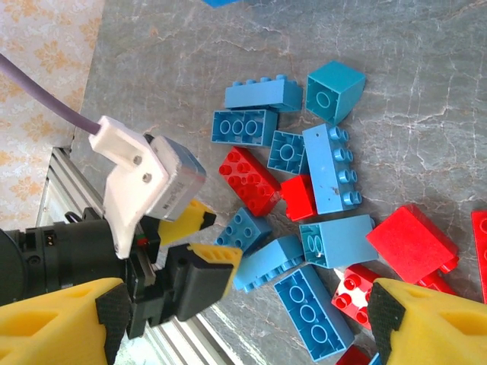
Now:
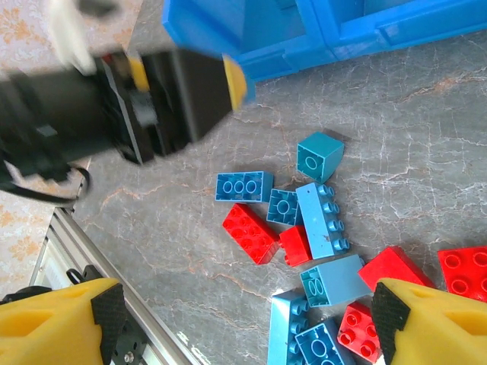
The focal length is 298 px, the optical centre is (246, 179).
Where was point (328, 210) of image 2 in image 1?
[339, 157]
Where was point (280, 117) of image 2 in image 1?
[289, 43]
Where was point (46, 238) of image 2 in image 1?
[47, 179]
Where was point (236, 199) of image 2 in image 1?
[234, 141]
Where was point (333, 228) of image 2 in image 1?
[344, 179]
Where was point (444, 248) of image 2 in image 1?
[479, 208]
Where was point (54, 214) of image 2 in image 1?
[52, 154]
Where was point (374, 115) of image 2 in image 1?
[409, 39]
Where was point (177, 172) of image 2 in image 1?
[172, 110]
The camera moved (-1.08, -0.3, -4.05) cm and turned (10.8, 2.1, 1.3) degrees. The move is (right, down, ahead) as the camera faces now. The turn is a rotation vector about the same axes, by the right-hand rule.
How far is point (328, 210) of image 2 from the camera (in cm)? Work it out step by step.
Same point in image 1: (339, 157)
Lens distortion: small
With the camera's turn undone = (339, 157) rotated by (-10.8, -2.1, -1.3) degrees = (328, 211)
Shift in y = 211 - 210 = 1 px, too small to triangulate
Depth: about 25.2 cm
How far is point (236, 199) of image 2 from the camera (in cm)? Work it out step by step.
Same point in image 1: (234, 141)
Lens distortion: small
With the camera's turn undone = (234, 141) rotated by (-10.8, -2.1, -1.3) degrees = (223, 198)
Shift in x = 223 - 236 = -13 px
Pixels from centre = 223 - 246 = -23 px
Depth = (focal length * move right - pixels from centre * move ahead) / shift = (298 * (-1.08) - (-23) * (-4.05)) / (-13) = (-321.84 - 93.15) / (-13) = -414.99 / (-13) = 31.9 cm
